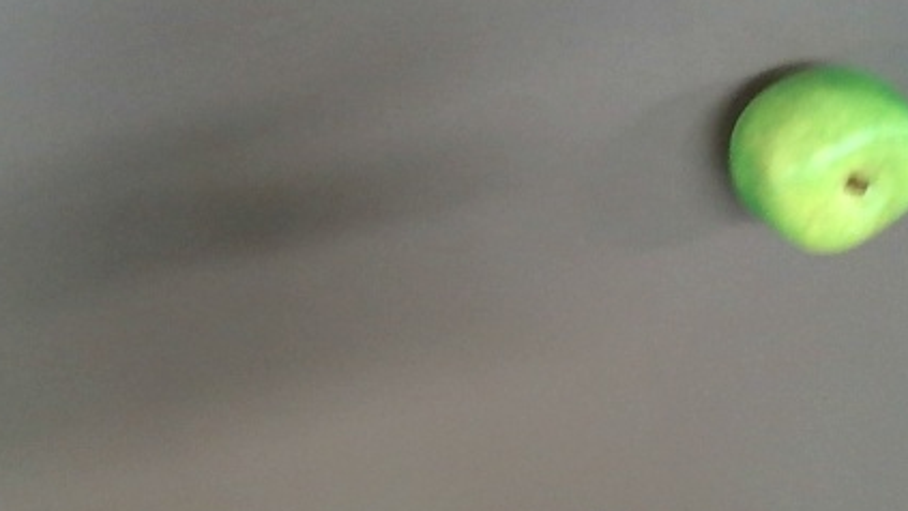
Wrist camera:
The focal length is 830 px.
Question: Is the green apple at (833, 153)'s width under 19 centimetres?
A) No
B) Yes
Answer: B)

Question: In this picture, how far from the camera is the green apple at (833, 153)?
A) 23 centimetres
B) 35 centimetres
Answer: B)

